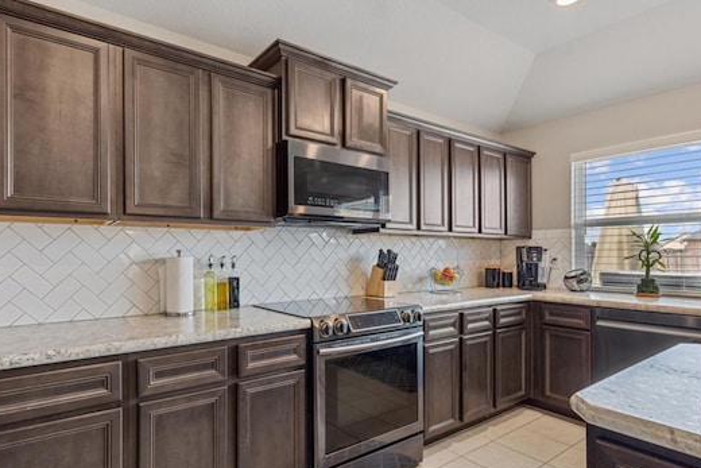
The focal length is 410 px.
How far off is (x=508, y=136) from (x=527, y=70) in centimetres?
89

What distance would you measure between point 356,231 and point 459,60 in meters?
1.67

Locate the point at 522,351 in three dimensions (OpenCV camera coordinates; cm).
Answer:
(143, 98, 351)

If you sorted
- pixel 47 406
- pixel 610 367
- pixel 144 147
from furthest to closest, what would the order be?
pixel 610 367, pixel 144 147, pixel 47 406

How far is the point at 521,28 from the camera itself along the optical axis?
10.6 ft

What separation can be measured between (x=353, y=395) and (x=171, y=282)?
1193mm

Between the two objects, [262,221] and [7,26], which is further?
[262,221]

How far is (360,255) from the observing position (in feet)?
11.1

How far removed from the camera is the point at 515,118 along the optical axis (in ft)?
14.3

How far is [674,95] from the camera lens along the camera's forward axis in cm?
347

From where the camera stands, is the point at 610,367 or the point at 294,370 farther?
the point at 610,367

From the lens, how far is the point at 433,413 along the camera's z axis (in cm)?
282

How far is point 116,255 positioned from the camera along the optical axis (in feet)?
7.22

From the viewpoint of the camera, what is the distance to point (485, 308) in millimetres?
3192

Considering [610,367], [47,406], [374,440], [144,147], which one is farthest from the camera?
[610,367]

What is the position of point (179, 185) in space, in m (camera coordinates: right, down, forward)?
(-0.90, -0.25, 2.10)

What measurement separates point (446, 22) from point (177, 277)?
2592 millimetres

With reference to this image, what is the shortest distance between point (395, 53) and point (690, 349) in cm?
259

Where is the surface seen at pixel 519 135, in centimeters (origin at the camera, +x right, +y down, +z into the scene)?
(182, -106, 453)

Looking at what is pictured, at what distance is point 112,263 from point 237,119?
1.06m

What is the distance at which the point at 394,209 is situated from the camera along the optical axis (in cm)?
317

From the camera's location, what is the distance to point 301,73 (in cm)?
247

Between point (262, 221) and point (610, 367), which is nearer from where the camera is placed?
point (262, 221)
